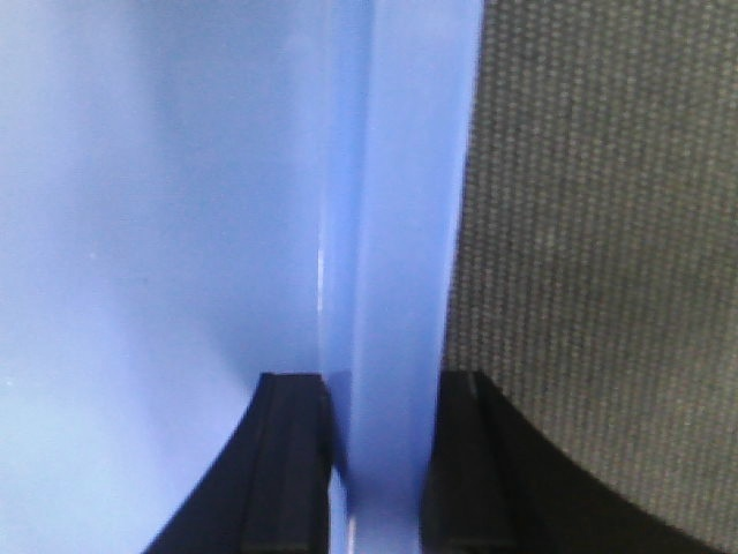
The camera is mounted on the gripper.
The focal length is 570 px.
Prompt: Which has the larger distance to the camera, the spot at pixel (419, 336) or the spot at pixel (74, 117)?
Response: the spot at pixel (74, 117)

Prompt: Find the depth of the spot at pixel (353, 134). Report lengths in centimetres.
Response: 9.4 cm

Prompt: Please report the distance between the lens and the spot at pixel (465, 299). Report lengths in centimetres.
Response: 12.2 cm

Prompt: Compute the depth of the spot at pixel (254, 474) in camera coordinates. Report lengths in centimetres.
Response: 7.8 cm

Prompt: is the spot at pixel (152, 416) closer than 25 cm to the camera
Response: yes

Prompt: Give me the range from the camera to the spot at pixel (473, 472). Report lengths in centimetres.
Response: 8.2 cm

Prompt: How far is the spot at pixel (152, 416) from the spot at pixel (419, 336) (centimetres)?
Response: 7.2 cm

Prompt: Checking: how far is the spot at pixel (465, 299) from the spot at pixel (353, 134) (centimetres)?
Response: 4.6 cm

